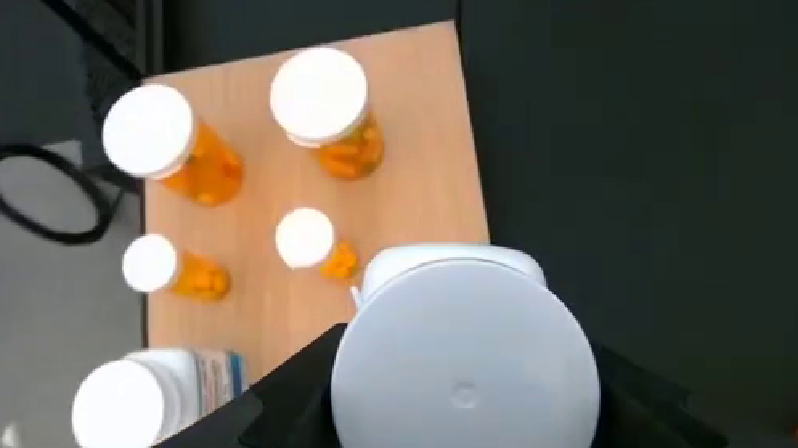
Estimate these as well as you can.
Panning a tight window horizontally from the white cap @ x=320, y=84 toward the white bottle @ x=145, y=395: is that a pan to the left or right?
left
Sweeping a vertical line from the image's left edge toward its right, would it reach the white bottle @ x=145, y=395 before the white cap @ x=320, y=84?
yes
